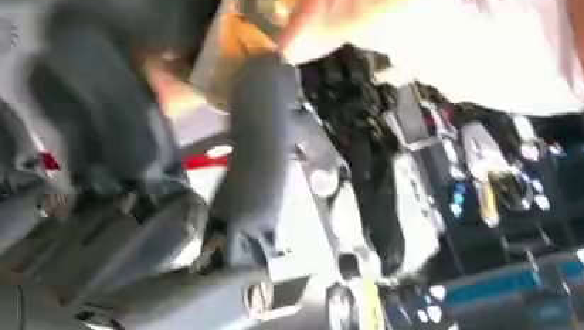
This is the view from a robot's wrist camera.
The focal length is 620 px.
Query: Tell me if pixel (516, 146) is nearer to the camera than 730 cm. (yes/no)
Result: yes
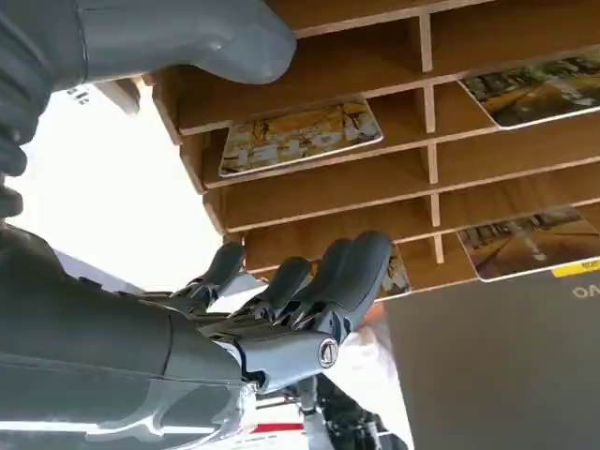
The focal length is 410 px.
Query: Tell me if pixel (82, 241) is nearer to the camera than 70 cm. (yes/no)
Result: yes
